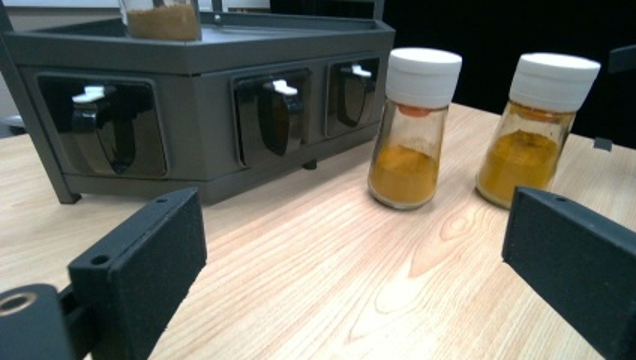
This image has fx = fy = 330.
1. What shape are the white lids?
The white lids are round and cylindrical.
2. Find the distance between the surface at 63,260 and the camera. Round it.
Roughly 23 centimeters from the viewpoint.
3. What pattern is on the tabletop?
The tabletop has a light wood grain pattern.
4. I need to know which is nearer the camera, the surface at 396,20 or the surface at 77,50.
Closer: the surface at 77,50
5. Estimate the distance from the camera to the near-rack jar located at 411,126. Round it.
I'd estimate 27 centimeters.
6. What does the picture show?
Two glass jars of yellowish-brown powder with white lids stand on a wooden table beside a dark rack, with black gripper fingers in the foreground.
